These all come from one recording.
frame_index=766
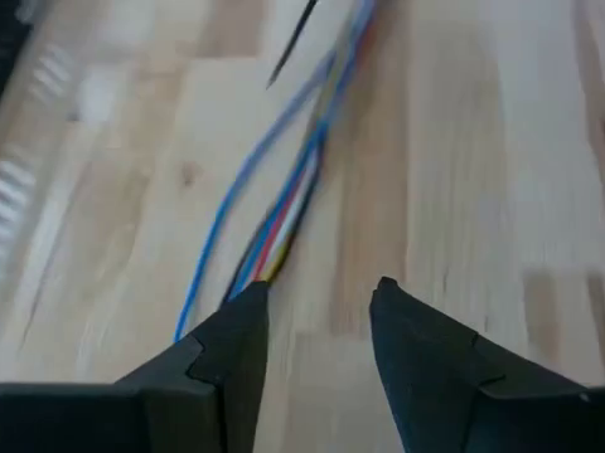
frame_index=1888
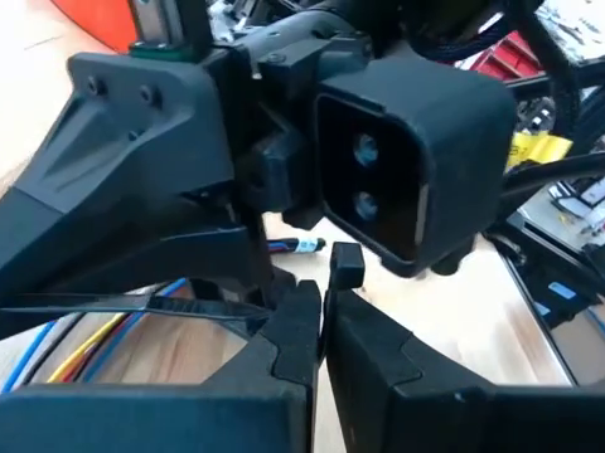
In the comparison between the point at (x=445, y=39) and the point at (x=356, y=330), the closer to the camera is the point at (x=356, y=330).
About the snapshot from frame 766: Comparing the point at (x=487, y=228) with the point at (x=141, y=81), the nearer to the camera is the point at (x=487, y=228).
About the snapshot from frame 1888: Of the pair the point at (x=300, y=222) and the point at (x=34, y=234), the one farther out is the point at (x=300, y=222).
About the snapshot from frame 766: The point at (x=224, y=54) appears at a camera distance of 25.4 cm.
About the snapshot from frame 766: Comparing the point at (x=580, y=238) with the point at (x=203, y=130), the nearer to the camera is the point at (x=580, y=238).
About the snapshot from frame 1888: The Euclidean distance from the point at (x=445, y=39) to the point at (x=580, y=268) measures 54.9 cm.
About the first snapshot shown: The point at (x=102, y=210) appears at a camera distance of 21.6 cm.
